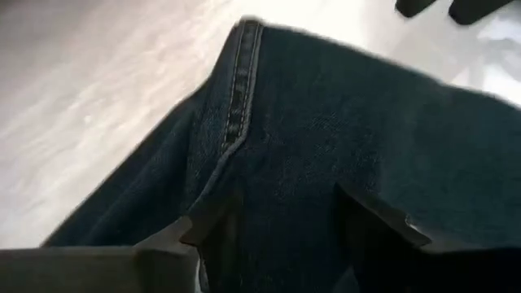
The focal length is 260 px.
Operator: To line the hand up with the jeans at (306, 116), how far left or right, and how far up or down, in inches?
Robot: right 0.5 inches; up 1.0 inches
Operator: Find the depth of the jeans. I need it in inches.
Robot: 5.4 inches
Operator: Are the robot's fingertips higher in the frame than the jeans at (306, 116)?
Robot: no
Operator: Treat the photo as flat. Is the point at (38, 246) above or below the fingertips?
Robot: below
